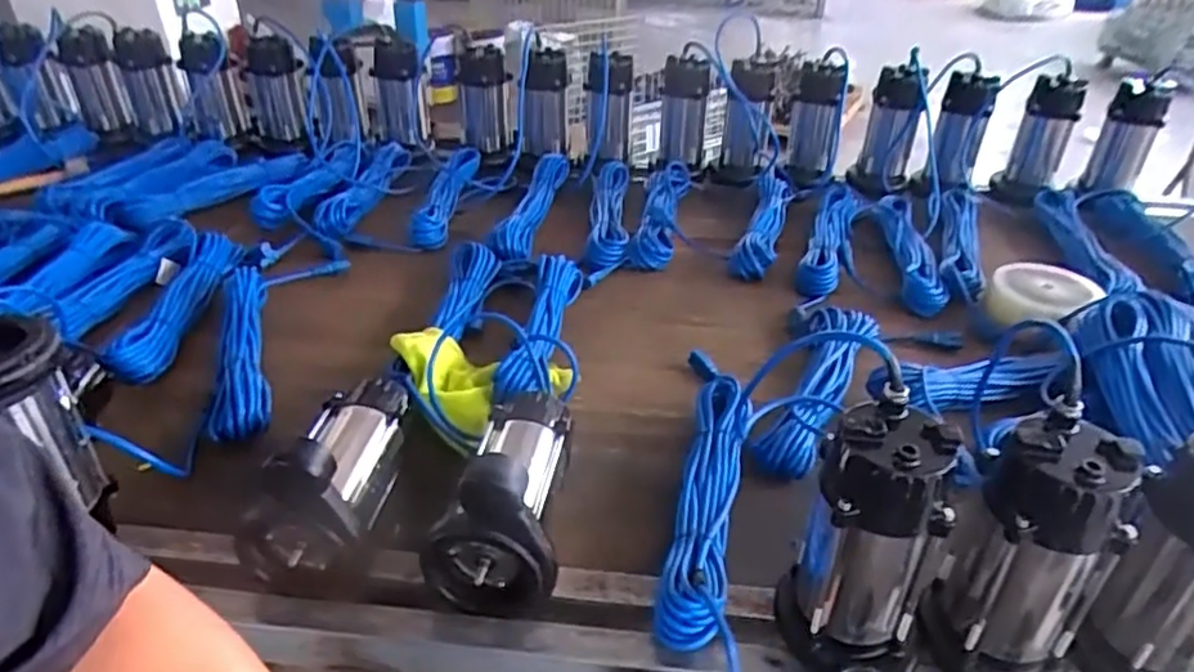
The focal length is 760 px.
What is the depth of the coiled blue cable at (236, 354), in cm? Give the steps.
Endpoints: (255, 267), (235, 441)
Real span ≈ 22.6 cm
Apparent span = √((255 - 235)² + (441 - 267)²) = 175 px
Depth = focal length · real span / apparent span = 760 · 22.6 / 175 = 98.1 cm
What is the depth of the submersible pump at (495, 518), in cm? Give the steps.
Endpoints: (516, 395), (498, 617)
Real span ≈ 22.1 cm
Apparent span = √((516 - 498)² + (617 - 395)²) = 223 px
Depth = focal length · real span / apparent span = 760 · 22.1 / 223 = 75.3 cm
